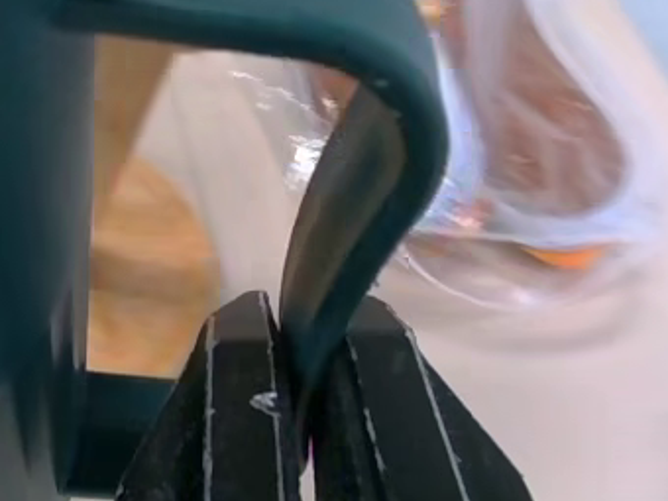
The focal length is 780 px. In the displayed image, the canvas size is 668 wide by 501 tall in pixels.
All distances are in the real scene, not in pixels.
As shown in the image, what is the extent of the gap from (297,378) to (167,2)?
41 millimetres

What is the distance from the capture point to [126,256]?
0.254 m

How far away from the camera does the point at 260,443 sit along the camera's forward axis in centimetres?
6.7

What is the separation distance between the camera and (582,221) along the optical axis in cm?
33.3

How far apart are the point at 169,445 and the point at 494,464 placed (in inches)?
1.09

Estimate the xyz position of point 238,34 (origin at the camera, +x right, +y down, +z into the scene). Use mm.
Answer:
(-7, -15, 55)

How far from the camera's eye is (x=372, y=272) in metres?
0.070

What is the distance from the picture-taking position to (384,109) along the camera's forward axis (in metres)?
0.063

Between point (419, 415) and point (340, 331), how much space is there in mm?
11

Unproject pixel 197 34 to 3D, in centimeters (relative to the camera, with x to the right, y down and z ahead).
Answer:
(-1.0, -1.5, 5.4)

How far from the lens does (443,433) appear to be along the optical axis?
7.0 cm

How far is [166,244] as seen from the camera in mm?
264

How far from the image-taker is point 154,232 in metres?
0.264

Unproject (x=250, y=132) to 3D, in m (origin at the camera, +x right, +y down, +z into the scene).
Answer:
(-0.035, -0.050, 0.325)

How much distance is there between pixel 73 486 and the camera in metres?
0.097
